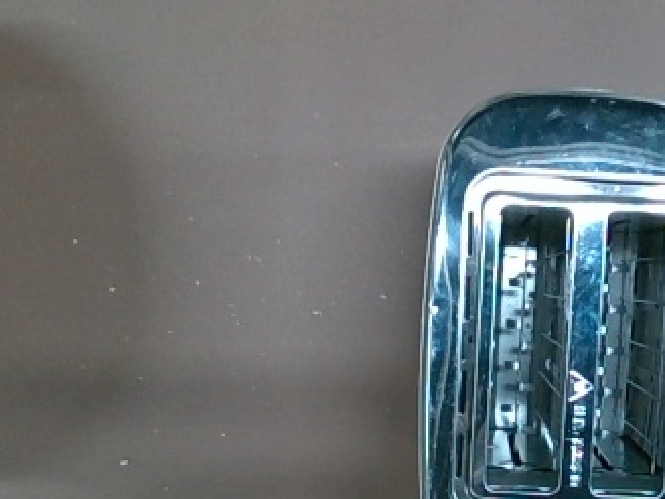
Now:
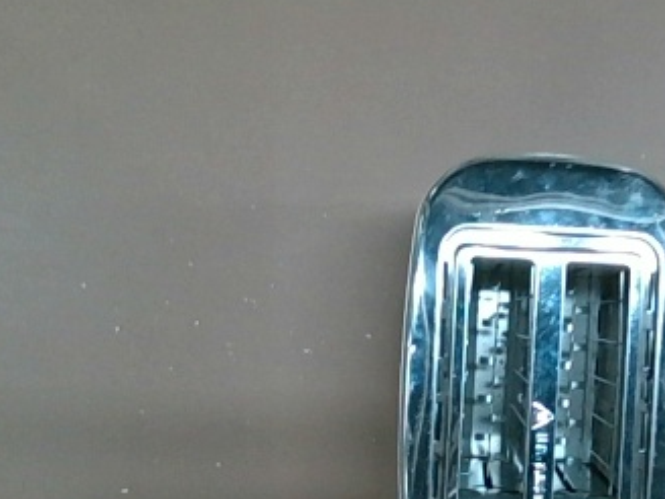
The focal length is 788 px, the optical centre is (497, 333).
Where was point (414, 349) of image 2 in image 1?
[436, 311]
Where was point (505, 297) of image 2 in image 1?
[533, 254]
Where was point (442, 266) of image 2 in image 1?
[468, 217]
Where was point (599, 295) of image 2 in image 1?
[635, 251]
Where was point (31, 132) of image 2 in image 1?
[14, 74]
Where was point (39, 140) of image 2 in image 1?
[23, 83]
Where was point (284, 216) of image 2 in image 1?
[291, 165]
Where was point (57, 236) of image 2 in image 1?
[45, 188]
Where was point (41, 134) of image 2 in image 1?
[25, 76]
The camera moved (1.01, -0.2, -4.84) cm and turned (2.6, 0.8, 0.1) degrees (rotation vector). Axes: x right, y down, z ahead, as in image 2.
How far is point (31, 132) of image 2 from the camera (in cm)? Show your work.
Same point in image 1: (14, 74)
Lens distortion: too large to triangulate
Depth: about 58.8 cm
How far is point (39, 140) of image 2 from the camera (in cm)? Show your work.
Same point in image 1: (23, 83)
Lens distortion: too large to triangulate
Depth: about 58.8 cm
